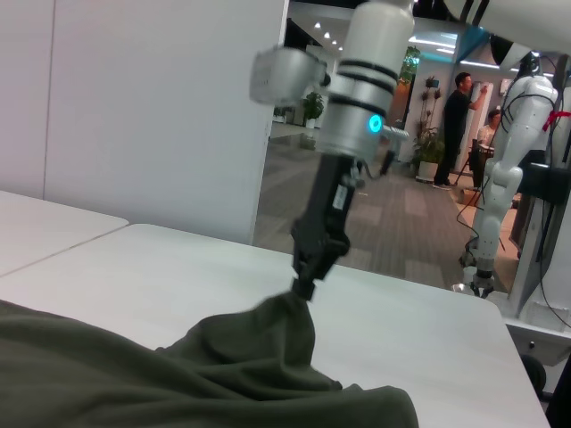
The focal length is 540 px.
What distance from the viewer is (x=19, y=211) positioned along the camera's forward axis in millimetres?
871

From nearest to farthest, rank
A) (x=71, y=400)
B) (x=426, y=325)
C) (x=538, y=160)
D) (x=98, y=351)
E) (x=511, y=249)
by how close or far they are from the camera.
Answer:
(x=71, y=400) < (x=98, y=351) < (x=426, y=325) < (x=538, y=160) < (x=511, y=249)

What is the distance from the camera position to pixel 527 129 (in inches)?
70.19

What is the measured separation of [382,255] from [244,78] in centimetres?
221.5

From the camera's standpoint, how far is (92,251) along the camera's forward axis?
0.737 meters

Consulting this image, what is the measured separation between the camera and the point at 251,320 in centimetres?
51.1

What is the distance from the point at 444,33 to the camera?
17.085 feet

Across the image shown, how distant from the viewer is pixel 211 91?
2.853ft

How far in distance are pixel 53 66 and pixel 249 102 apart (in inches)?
13.50

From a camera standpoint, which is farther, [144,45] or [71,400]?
[144,45]

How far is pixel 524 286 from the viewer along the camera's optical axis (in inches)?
78.48

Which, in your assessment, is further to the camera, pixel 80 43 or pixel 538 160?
pixel 538 160

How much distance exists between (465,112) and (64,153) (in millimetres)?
4670

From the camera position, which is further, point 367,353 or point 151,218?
point 151,218

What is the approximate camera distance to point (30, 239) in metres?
0.750

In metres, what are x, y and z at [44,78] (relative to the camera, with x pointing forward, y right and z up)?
(0.924, -0.396, 0.235)

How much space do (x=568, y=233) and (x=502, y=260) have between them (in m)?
1.169

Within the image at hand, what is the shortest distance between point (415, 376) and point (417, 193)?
4666 mm

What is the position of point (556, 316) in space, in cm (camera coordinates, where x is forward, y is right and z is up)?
(190.7, 96.0, -34.4)

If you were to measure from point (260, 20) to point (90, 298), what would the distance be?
0.488 metres

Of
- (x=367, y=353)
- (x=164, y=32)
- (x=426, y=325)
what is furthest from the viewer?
(x=164, y=32)

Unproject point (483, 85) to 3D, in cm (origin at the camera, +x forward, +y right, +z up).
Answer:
(511.9, 189.7, 123.5)

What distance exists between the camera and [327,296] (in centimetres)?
70.3
